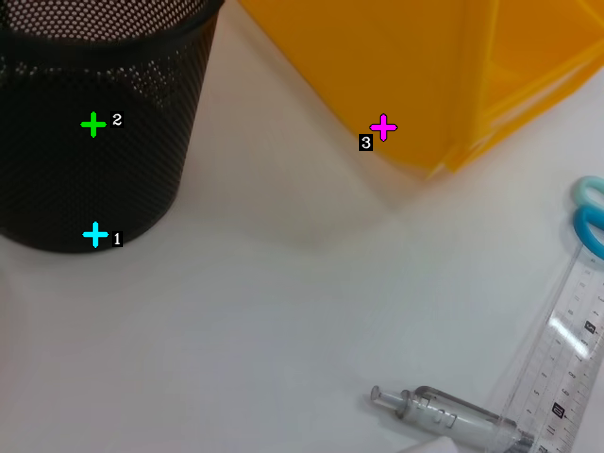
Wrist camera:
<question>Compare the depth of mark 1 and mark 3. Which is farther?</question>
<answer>mark 3</answer>
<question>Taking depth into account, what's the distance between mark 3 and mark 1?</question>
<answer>~131 millimeters</answer>
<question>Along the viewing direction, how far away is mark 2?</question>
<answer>~153 millimeters</answer>
